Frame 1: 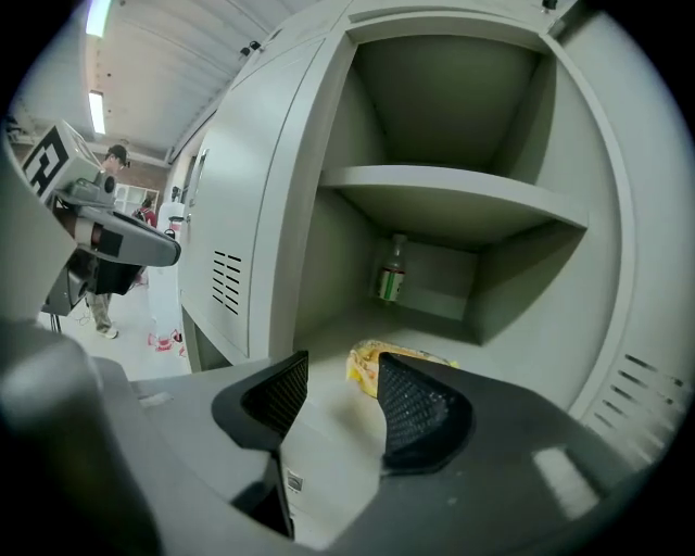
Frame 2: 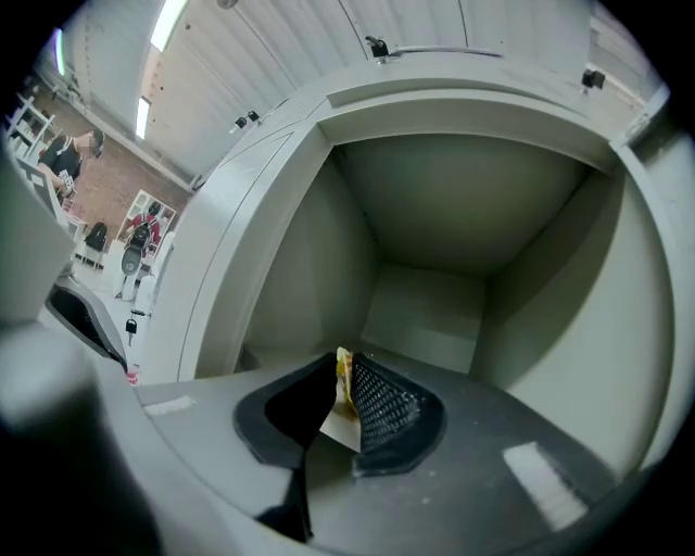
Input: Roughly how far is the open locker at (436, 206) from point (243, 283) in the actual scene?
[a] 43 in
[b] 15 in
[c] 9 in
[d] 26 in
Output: [c] 9 in
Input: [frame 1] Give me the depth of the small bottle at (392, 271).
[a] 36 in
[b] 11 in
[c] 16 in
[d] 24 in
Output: [c] 16 in
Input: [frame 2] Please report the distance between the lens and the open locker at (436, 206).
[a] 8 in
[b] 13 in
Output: [a] 8 in
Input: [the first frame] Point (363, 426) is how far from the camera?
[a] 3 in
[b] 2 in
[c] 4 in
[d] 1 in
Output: [c] 4 in
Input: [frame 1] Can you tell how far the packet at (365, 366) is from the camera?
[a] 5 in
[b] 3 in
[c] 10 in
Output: [a] 5 in
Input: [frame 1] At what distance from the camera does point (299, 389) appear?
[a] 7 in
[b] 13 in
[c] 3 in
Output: [c] 3 in
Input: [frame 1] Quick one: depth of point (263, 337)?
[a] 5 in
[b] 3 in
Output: [a] 5 in
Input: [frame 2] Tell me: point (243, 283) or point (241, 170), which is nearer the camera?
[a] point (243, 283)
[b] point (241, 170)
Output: [a] point (243, 283)
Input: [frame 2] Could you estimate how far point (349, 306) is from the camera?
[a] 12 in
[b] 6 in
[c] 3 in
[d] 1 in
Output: [a] 12 in
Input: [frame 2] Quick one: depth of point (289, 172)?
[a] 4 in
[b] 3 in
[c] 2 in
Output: [a] 4 in
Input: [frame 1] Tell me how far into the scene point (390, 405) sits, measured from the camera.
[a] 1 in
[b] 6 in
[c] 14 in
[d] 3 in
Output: [d] 3 in
